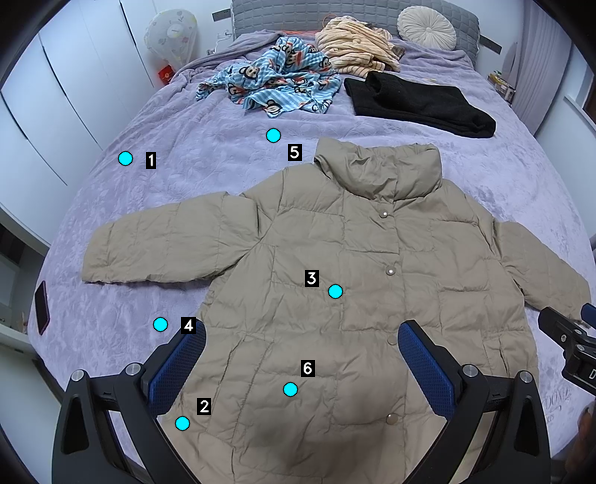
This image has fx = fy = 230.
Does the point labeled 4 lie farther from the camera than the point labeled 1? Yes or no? no
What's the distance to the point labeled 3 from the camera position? 12.1 in
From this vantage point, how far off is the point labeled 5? 18.7 in
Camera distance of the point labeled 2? 7.7 in
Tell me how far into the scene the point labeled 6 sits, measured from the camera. 9.1 in
